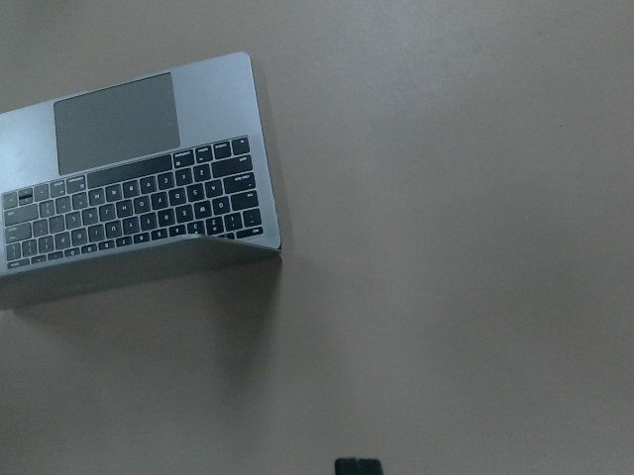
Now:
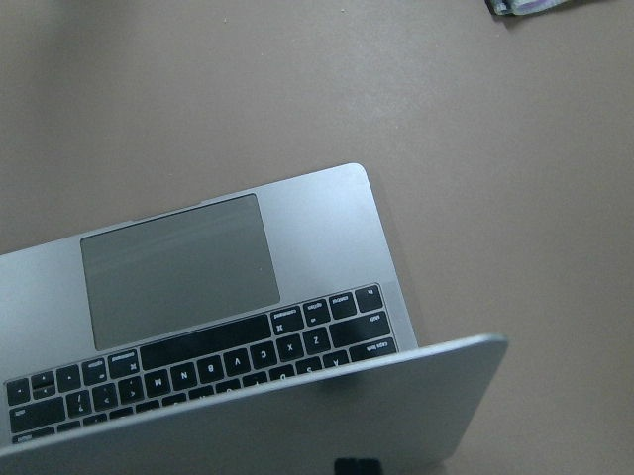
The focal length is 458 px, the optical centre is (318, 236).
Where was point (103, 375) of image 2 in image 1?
[63, 191]
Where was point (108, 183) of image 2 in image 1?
[76, 66]
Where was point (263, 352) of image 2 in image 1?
[165, 179]
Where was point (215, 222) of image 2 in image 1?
[142, 91]
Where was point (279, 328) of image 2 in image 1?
[178, 163]
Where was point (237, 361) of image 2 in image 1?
[148, 184]
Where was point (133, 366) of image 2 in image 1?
[82, 185]
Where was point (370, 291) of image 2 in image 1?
[242, 141]
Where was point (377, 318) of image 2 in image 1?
[245, 159]
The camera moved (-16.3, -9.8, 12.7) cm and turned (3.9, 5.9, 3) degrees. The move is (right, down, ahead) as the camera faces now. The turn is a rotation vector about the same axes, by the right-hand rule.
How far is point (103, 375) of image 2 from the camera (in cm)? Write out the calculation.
Match in image 1: (63, 191)
Lens distortion: small
Without the rotation = (63, 191) rotated by (-3.9, -5.9, -3) degrees = (-3, 236)
Parallax in y = 236 - 375 = -139 px
Pixels from centre = 236 - 236 = 0 px
Depth = (focal length · move down - pixels from centre · move ahead) / parallax = (458 · (-9.8) - 0 · 12.7) / (-139) = (-4488.4 - 0) / (-139) = -4488.4 / (-139) = 32.3 cm
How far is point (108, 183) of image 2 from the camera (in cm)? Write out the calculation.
Match in image 1: (76, 66)
Lens distortion: small
Without the rotation = (76, 66) rotated by (-3.9, -5.9, -3) degrees = (10, 106)
Parallax in x = 10 - 108 = -98 px
Pixels from centre = 10 - 318 = -308 px
Depth = (focal length · move right - pixels from centre · move ahead) / parallax = (458 · (-16.3) - (-308) · 12.7) / (-98) = (-7465.4 - (-3911.6)) / (-98) = -3553.8 / (-98) = 36.3 cm
